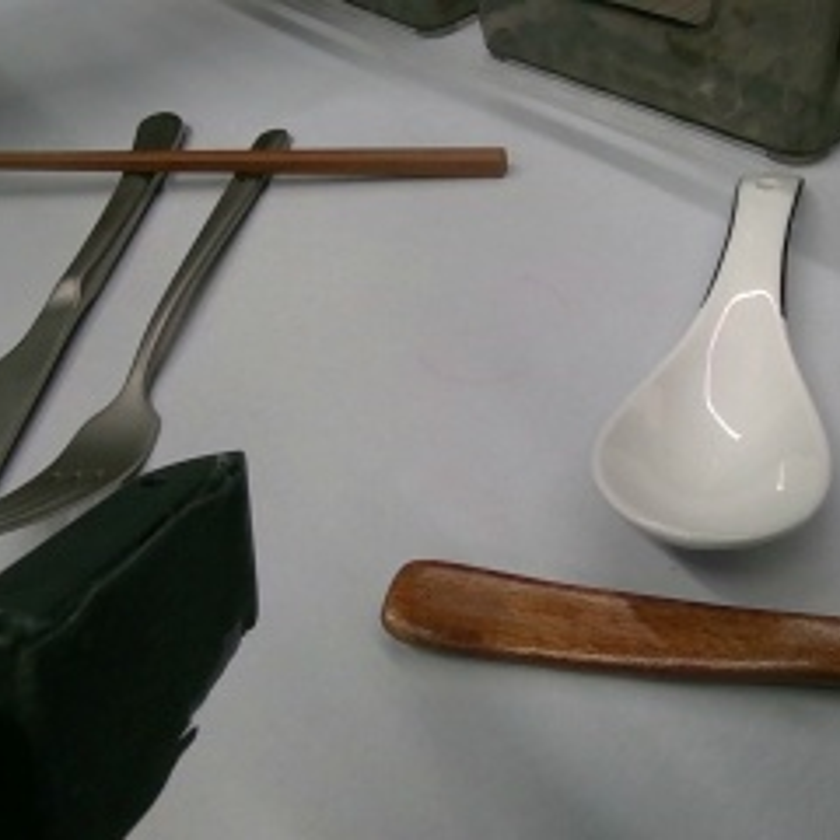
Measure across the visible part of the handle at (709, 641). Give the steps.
Real span ≈ 1.1 cm
Opposite edges: (705, 677), (714, 608)
Span in the image = √((714 − 705)² + (677 − 608)²) = 70 px
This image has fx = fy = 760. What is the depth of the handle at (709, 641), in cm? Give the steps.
Distance = focal length × real span ÷ span in the image = 760 × 1.1 ÷ 70 = 11.9 cm
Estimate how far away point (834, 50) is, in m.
0.195
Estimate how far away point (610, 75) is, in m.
0.250
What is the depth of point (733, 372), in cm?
15.6
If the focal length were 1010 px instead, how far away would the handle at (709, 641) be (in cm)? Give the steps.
Distance = focal length × real span ÷ span in the image = 1010 × 1.1 ÷ 70 = 15.9 cm
